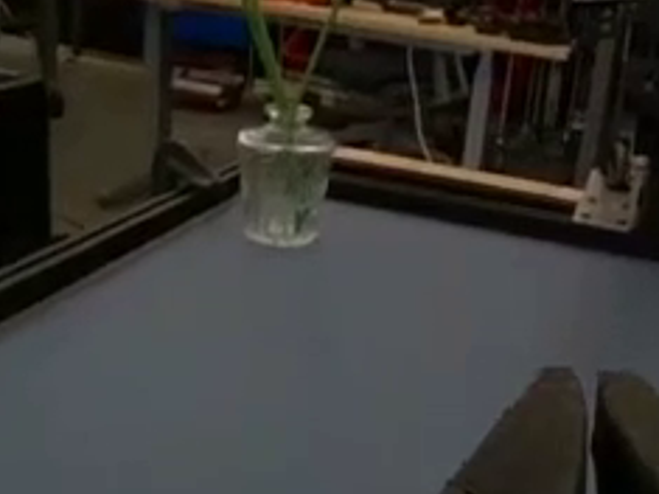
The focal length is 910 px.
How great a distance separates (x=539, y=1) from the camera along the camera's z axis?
3133mm

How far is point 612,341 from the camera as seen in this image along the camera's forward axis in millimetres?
563

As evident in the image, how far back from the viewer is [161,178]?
358.1cm

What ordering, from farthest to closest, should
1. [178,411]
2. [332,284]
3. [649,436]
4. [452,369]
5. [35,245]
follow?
1. [35,245]
2. [332,284]
3. [452,369]
4. [178,411]
5. [649,436]

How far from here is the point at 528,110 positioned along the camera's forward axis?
362.5cm

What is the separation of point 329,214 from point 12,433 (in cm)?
36.9

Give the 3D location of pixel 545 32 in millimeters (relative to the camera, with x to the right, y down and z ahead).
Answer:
(694, -693, 2868)

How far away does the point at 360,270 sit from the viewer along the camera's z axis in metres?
0.65

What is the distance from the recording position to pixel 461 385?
1.646ft

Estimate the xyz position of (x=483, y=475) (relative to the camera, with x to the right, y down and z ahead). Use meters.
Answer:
(0.013, 0.019, 0.076)

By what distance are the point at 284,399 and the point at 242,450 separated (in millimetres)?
50

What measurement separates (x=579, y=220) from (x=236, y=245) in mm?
276

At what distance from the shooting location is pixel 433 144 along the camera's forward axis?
3.53 meters

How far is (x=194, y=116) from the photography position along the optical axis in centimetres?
461.1

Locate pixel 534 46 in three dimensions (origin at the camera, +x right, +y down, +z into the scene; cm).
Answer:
(62.7, -61.7, 273.9)

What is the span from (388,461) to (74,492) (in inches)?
5.24

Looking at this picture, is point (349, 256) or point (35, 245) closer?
point (349, 256)

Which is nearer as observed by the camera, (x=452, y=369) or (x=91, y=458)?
(x=91, y=458)

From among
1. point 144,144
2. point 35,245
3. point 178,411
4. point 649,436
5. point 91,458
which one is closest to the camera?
point 649,436

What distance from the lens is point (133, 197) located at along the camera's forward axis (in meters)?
3.39

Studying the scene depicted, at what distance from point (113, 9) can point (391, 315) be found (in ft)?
15.14

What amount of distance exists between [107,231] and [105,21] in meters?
4.50

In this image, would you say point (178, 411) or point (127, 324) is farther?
point (127, 324)
